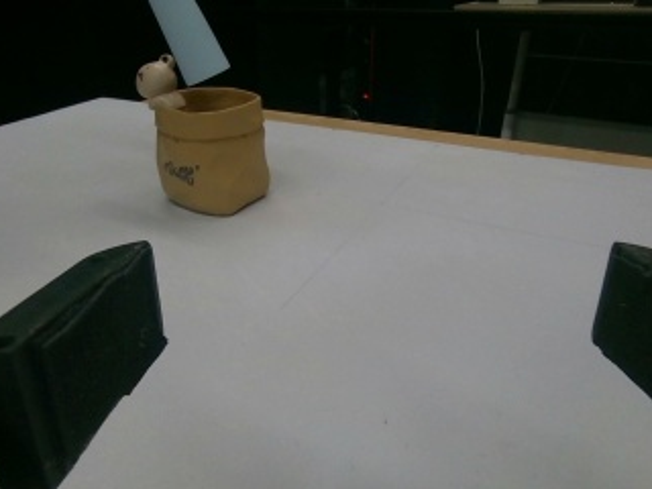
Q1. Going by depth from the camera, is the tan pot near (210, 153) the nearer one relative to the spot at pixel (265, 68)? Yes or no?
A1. Yes

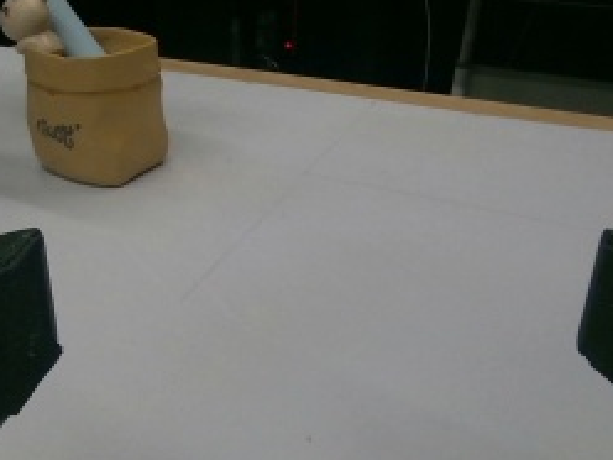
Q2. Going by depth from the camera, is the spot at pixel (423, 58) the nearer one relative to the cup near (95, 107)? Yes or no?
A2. No

